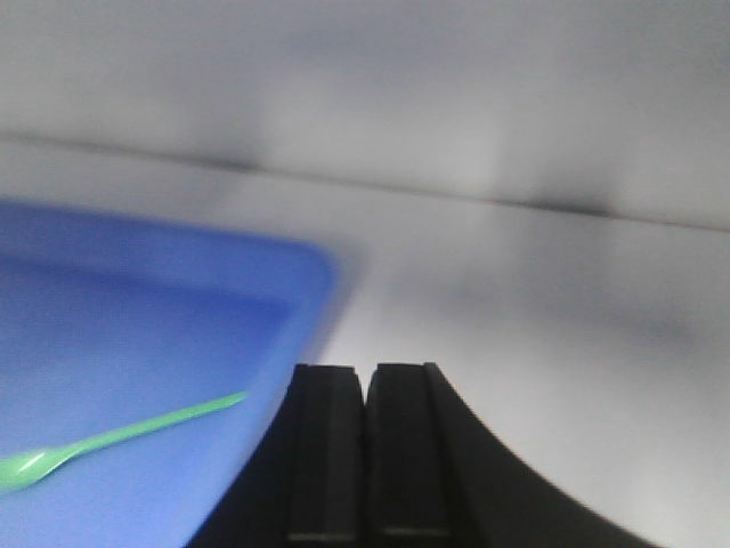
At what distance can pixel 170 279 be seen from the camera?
0.366 meters

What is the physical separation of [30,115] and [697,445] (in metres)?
0.616

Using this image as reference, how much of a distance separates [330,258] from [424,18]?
0.182m

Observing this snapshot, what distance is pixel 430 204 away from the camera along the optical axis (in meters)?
0.442

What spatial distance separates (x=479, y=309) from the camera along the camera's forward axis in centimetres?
33.9

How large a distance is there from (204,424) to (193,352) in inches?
2.05

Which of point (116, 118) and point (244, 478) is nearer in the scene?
point (244, 478)

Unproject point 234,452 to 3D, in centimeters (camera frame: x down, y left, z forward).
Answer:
(8.1, 5.3, 23.1)

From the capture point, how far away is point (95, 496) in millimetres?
245

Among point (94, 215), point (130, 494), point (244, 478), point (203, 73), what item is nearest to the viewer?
point (244, 478)

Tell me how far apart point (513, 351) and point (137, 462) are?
7.77 inches

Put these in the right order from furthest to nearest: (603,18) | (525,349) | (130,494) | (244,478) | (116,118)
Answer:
(116,118) > (603,18) > (525,349) > (130,494) > (244,478)

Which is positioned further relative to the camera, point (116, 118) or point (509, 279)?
point (116, 118)

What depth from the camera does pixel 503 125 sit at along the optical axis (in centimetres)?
40.7

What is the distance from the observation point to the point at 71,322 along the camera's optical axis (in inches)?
13.29

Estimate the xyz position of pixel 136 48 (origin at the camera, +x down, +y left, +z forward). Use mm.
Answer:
(-175, 193, 479)

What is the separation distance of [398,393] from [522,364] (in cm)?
21.7

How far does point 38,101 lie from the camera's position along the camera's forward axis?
55.1cm

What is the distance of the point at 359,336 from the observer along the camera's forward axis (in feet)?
1.062

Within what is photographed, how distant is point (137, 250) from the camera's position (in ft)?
1.212

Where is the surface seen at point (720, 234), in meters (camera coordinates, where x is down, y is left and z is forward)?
(-0.014, -0.249, 0.398)

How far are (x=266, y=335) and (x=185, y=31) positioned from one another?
0.275 meters
